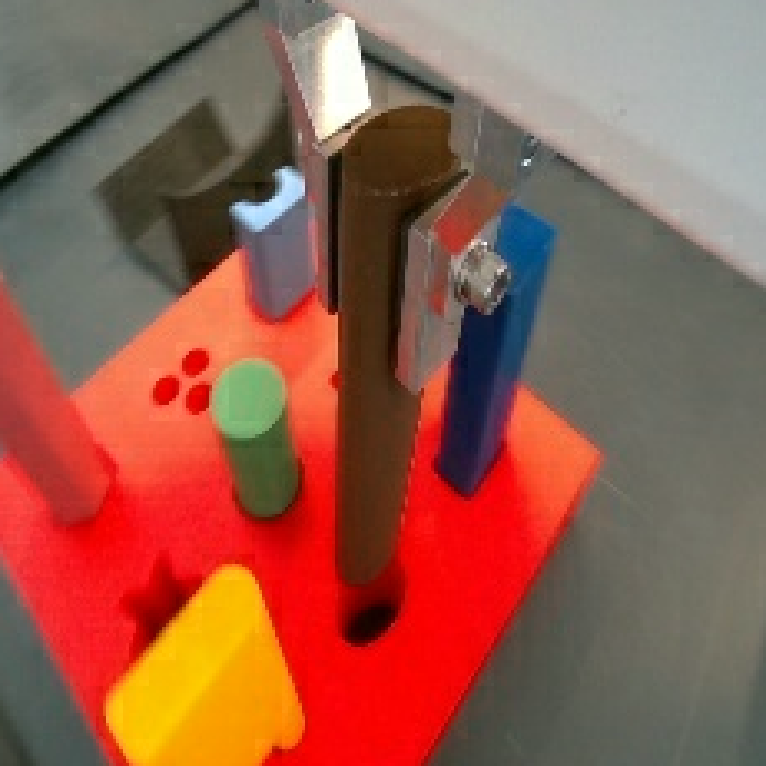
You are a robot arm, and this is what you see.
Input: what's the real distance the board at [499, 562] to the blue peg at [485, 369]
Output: 7.6 cm
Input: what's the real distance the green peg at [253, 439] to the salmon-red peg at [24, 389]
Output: 8.9 cm
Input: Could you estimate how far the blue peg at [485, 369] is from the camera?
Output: 19.8 cm
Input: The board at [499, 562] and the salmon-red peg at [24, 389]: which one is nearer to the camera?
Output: The salmon-red peg
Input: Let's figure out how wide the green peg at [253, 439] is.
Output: 2.9 cm
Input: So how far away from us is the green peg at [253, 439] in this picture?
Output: 21.1 cm
